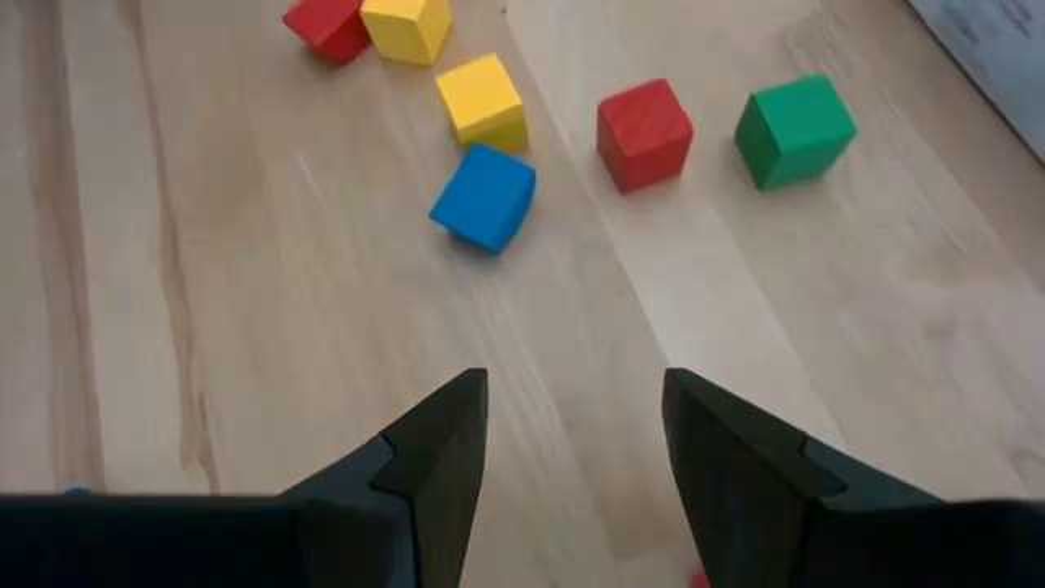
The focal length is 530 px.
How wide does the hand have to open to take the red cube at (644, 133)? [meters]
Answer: My estimate is 0.039 m.
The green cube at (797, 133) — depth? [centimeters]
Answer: The green cube at (797, 133) sits about 19.9 cm away.
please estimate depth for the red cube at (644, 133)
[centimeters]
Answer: Approximately 20.5 cm.
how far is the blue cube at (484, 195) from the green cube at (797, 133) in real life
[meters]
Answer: About 0.123 m, straight-line.
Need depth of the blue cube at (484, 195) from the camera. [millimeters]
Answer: Around 216 mm.
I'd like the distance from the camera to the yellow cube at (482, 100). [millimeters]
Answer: It's about 220 mm away.
